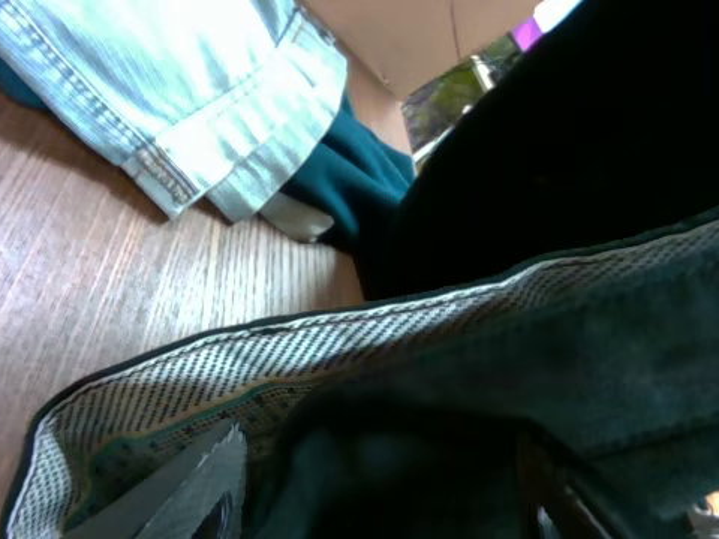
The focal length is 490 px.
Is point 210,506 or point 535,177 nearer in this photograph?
point 210,506

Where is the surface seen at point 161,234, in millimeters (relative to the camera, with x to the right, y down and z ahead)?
(-96, -17, 241)

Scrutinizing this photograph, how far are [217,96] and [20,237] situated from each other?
0.120m

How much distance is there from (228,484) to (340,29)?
62.5 cm

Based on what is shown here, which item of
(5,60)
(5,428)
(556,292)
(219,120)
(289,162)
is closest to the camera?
(556,292)

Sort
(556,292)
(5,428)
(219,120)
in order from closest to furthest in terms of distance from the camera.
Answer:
1. (556,292)
2. (5,428)
3. (219,120)

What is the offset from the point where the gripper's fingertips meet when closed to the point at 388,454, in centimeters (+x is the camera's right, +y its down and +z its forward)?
(0.2, 0.5, 0.8)

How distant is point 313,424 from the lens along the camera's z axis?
0.103 m

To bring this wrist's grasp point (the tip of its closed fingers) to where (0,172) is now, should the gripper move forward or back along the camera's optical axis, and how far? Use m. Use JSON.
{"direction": "forward", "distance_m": 0.098}

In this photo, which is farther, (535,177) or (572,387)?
(535,177)

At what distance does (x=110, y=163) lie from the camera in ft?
0.782

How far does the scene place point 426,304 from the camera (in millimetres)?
90

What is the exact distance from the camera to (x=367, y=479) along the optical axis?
0.107 meters

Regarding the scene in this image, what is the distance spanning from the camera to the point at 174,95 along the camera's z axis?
0.798 ft

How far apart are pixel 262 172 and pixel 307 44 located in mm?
99

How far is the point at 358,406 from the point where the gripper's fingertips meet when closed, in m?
0.008

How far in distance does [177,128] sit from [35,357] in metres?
0.125

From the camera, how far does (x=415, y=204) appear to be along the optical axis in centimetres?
25.7

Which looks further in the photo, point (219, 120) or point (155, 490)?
point (219, 120)

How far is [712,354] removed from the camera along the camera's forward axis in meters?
0.084

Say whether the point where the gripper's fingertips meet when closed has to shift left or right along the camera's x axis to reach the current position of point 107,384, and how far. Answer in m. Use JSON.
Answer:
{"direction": "left", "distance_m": 0.057}

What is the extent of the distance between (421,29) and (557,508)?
0.657 meters

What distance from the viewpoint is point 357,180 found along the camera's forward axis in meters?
0.339

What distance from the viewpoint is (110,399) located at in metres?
0.107

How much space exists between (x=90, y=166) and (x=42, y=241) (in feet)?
0.167

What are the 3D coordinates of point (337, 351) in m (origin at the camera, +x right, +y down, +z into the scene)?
(-0.004, 0.016, 0.097)

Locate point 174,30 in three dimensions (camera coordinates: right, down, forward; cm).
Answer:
(-9.0, -11.6, 24.0)
